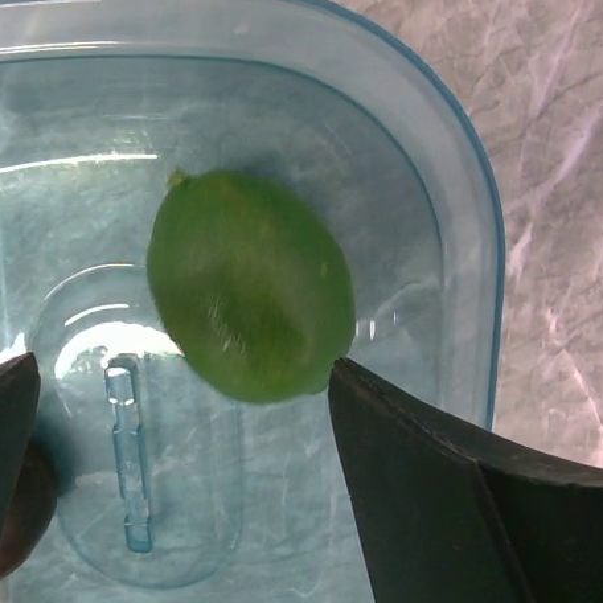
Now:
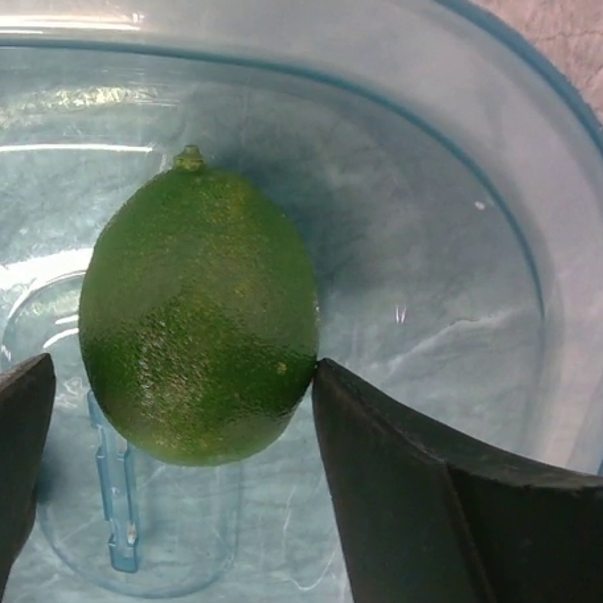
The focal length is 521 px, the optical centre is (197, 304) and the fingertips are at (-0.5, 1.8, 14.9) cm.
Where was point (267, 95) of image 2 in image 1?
[239, 111]
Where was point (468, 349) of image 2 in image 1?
[418, 310]
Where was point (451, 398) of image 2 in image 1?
[411, 356]
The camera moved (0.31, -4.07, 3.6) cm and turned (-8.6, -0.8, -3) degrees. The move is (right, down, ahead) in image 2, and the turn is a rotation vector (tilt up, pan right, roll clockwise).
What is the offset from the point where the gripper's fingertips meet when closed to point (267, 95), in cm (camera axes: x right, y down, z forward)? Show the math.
In image 1: (239, 111)
Lens distortion: small
Without the rotation = (239, 111) rotated by (8.6, 0.8, 3) degrees = (263, 19)
Shift in y = 19 - 95 = -76 px
Pixels from centre = 19 - 304 = -285 px
Depth = (focal length * move down - pixels from centre * move ahead) / shift = (521 * (-4.07) - (-285) * 3.6) / (-76) = (-2120.47 - (-1026)) / (-76) = -1094.47 / (-76) = 14.4 cm
Right of the camera = (x - centre x) * depth / focal length = (267 - 197) * 14.4 / 521 = 1.9 cm
Down from the camera = (y - centre y) * depth / focal length = (95 - 304) * 14.4 / 521 = -5.8 cm
From the fingertips = (right, down, depth) - fingertips = (1.9, -5.8, 14.4) - (-0.5, 1.8, 14.9) = (2.4, -7.6, -0.5) cm
Between the fingers? no
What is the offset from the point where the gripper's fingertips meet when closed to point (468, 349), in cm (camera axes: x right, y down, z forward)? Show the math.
In image 1: (418, 310)
Lens distortion: small
Without the rotation = (418, 310) rotated by (8.6, 0.8, 3) degrees = (430, 243)
Shift in y = 243 - 349 = -106 px
Pixels from centre = 243 - 304 = -61 px
Depth = (focal length * move down - pixels from centre * move ahead) / shift = (521 * (-4.07) - (-61) * 3.6) / (-106) = (-2120.47 - (-219.6)) / (-106) = -1900.87 / (-106) = 17.9 cm
Right of the camera = (x - centre x) * depth / focal length = (468 - 197) * 17.9 / 521 = 9.3 cm
Down from the camera = (y - centre y) * depth / focal length = (349 - 304) * 17.9 / 521 = 1.5 cm
From the fingertips = (right, down, depth) - fingertips = (9.3, 1.5, 17.9) - (-0.5, 1.8, 14.9) = (9.8, -0.3, 3.0) cm
Between the fingers? no
